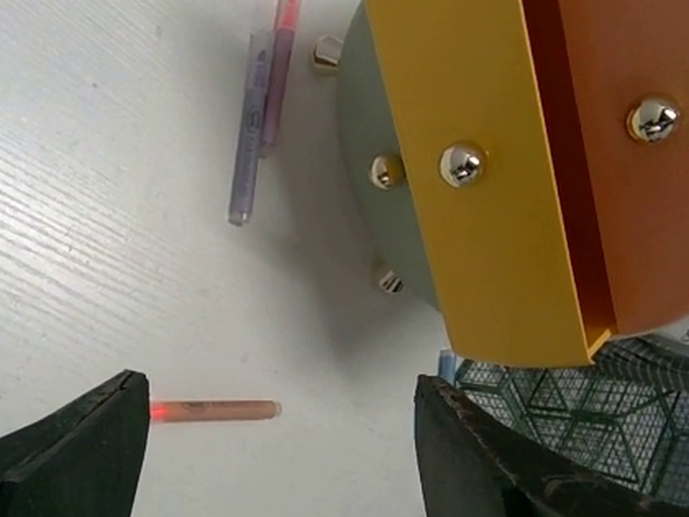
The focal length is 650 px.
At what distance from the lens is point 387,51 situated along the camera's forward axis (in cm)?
33.2

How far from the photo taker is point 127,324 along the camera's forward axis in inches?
13.17

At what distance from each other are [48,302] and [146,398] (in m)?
0.183

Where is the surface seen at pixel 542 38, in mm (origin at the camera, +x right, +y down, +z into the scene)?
(93, -103, 319)

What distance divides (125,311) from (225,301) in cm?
6.4

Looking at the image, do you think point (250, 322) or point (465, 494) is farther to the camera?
point (250, 322)

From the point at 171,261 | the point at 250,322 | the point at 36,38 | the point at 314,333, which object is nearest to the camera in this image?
the point at 36,38

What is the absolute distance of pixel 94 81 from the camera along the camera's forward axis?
332mm

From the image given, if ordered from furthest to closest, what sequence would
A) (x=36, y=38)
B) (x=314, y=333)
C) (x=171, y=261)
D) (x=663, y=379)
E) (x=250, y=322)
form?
1. (x=663, y=379)
2. (x=314, y=333)
3. (x=250, y=322)
4. (x=171, y=261)
5. (x=36, y=38)

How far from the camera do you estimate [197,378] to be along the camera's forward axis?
36.3cm

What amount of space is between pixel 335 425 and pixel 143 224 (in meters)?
0.190

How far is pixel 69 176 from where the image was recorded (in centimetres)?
31.9

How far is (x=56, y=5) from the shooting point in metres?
0.320

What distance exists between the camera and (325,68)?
437 millimetres

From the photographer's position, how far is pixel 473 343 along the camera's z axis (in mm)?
360

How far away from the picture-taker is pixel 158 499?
33.9cm

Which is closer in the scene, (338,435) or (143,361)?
(143,361)

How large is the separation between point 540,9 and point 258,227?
19.3cm

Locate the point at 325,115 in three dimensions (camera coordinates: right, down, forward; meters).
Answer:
(-0.013, -0.095, 0.443)

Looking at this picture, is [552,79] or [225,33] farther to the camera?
[225,33]

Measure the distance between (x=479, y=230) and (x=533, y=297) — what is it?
43 millimetres

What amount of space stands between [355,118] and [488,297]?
143 mm

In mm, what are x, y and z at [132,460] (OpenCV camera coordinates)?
(-44, 42, 127)
